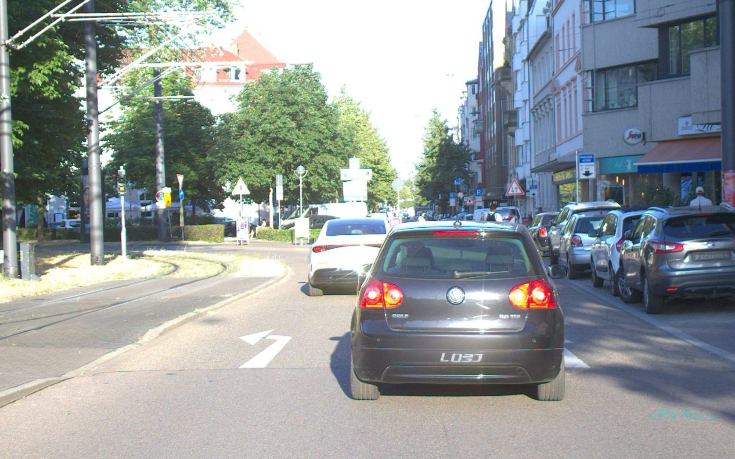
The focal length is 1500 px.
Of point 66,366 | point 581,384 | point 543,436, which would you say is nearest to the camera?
point 543,436

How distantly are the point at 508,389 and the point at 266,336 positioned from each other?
27.2ft

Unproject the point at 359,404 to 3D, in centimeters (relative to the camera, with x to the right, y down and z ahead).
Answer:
(-6, 136, 1178)

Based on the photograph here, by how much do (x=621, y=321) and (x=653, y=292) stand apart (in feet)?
4.38

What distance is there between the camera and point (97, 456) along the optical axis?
32.1ft

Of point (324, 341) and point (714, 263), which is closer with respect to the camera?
point (324, 341)

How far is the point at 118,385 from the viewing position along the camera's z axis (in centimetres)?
1385

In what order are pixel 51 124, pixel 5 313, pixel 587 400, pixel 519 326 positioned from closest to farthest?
pixel 519 326 < pixel 587 400 < pixel 5 313 < pixel 51 124

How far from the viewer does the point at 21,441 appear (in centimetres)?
1032

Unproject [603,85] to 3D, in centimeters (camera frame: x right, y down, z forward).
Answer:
(1065, -647, 6823)

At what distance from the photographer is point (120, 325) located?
2032 centimetres

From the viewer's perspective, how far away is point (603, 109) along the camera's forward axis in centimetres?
6833

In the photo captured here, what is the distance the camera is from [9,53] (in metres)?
37.6

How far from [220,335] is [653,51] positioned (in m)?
47.2

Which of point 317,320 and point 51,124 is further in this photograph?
point 51,124

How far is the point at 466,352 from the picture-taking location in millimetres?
11232

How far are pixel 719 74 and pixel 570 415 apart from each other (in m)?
30.5

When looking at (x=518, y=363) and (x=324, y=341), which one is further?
(x=324, y=341)

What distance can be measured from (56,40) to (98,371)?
22127mm

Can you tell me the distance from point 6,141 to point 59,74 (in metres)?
2.41

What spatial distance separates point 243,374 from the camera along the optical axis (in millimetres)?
14574

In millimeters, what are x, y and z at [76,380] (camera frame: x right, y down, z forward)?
(-2771, 1429, 14272)

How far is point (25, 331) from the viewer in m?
19.7
